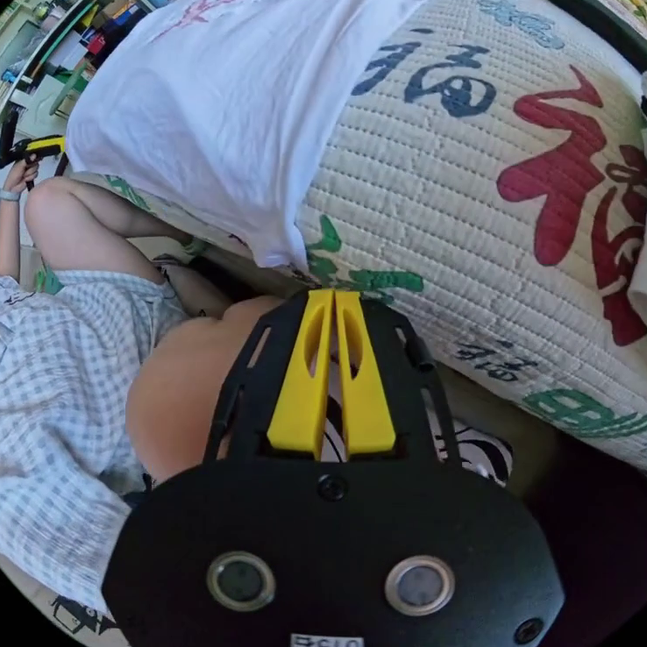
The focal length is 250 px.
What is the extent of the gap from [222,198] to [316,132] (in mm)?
88

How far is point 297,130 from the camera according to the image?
11.0 centimetres

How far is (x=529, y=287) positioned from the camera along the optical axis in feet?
0.322

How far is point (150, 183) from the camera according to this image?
7.78 inches

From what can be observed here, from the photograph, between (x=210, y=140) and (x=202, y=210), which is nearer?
(x=210, y=140)

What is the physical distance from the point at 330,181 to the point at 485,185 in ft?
0.266

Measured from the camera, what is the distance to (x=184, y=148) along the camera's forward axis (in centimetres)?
14.1

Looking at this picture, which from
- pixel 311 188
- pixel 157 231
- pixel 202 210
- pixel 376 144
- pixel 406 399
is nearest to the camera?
pixel 406 399

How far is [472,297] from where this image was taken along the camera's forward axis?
0.120 metres

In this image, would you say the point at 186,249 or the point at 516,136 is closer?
the point at 516,136

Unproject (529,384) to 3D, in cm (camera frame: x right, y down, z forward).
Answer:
(15.0, 4.9, 14.0)

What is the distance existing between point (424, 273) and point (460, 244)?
26 millimetres

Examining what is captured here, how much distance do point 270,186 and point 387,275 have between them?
8.9 centimetres

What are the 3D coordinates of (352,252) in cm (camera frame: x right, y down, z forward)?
(1.7, -4.1, 13.8)

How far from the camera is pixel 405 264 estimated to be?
12.8 cm

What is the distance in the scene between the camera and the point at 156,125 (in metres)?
0.140

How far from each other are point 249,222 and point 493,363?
0.203m

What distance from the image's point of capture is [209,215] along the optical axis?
0.186 metres

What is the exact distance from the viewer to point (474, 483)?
0.147 feet

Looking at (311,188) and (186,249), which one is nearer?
(311,188)

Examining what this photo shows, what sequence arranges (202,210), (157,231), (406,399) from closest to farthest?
(406,399) < (202,210) < (157,231)

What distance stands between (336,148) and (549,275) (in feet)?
0.429

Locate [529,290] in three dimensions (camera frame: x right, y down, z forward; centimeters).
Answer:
(10.6, -1.5, 9.9)
